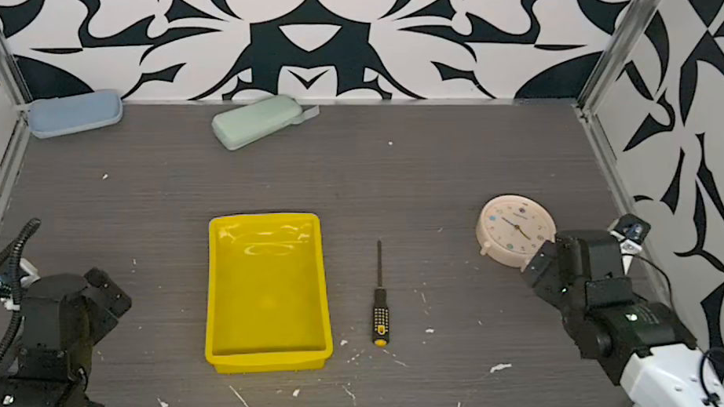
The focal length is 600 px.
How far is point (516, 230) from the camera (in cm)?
100.7
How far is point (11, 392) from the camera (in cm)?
54.8
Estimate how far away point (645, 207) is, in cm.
109.4
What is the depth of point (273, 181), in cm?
111.3
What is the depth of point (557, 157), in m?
1.18
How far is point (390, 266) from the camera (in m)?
0.99
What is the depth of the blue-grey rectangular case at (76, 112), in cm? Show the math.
Edge pixels: (29, 120), (122, 105)
Actual span ≈ 18.1 cm
Span in the image = √((122 - 29)² + (120 - 105)²) = 94 px
Depth = focal length × actual span / span in the image = 600 × 18.1 / 94 = 115.5 cm
